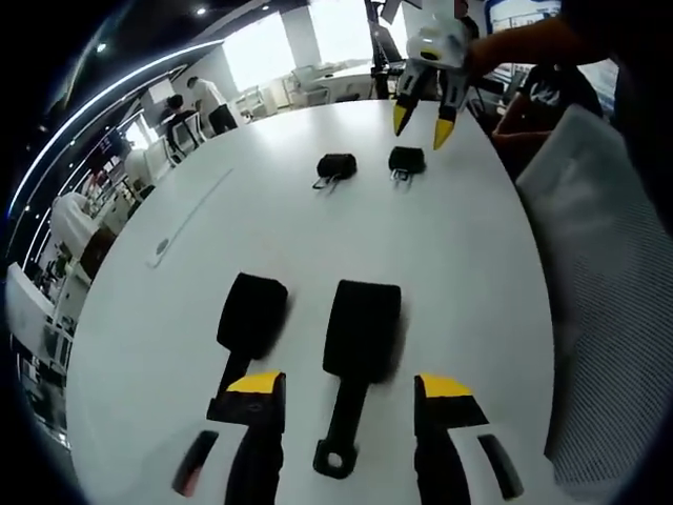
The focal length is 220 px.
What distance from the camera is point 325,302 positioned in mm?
205

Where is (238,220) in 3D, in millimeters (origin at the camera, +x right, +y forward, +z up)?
(-167, 305, 73)

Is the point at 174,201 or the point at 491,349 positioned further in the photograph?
the point at 174,201

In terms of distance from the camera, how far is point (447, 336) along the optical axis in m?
0.168

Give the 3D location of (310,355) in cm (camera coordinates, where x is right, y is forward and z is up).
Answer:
(-3.2, 17.9, -7.4)

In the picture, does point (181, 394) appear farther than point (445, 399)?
Yes

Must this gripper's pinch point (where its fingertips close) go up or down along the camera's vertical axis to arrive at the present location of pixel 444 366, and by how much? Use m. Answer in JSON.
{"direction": "down", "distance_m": 0.020}

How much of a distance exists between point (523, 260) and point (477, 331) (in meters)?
0.106

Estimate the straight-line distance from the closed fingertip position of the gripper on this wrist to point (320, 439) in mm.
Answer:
82

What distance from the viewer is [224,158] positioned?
1.629 ft

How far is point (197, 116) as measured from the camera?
2008mm

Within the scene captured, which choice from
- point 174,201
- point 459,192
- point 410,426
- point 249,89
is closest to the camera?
point 410,426

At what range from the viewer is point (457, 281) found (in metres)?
0.194

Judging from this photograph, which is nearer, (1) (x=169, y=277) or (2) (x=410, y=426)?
(2) (x=410, y=426)

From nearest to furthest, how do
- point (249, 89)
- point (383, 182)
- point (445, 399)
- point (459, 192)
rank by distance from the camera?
point (445, 399) < point (459, 192) < point (383, 182) < point (249, 89)

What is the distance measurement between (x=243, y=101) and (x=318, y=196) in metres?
4.306

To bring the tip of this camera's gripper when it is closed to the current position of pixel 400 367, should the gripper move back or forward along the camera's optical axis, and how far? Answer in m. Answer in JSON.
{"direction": "forward", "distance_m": 0.046}

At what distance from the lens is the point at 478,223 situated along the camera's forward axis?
0.228 metres

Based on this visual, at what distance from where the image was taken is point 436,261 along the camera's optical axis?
0.210m

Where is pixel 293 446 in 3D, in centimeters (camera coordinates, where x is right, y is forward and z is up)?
(-4.4, 13.4, -14.4)

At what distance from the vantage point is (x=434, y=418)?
6.8 cm

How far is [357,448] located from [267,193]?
0.355 meters

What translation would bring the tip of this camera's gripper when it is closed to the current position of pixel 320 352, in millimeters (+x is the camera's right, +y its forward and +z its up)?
(-27, 63, -13)

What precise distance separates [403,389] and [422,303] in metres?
0.077

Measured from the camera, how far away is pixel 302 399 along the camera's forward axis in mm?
158

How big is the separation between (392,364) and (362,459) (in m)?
0.083

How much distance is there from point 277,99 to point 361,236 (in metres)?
4.445
